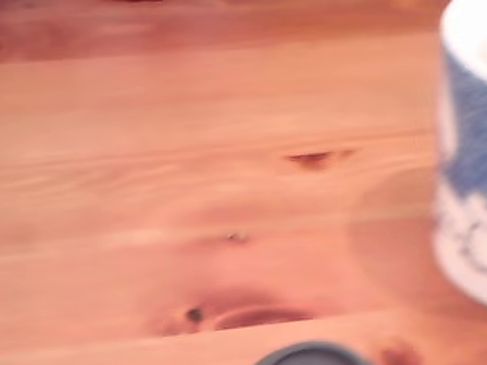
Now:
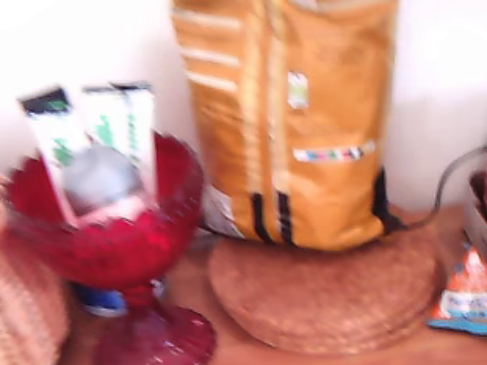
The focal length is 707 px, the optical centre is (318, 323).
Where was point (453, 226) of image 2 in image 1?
out of view
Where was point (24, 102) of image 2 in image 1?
out of view
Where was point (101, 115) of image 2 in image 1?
out of view
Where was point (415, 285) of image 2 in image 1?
out of view
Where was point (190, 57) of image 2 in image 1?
out of view
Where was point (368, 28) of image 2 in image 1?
out of view
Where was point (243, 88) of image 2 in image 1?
out of view
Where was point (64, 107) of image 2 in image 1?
out of view
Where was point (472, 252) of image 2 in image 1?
out of view
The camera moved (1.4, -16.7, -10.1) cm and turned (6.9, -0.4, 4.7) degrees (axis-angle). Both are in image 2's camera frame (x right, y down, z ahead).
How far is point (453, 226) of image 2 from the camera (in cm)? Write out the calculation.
Match in image 1: out of view, so can't triangulate
Depth ≈ 63.5 cm
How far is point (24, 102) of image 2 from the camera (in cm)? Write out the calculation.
Match in image 1: out of view, so can't triangulate
Depth ≈ 45.4 cm
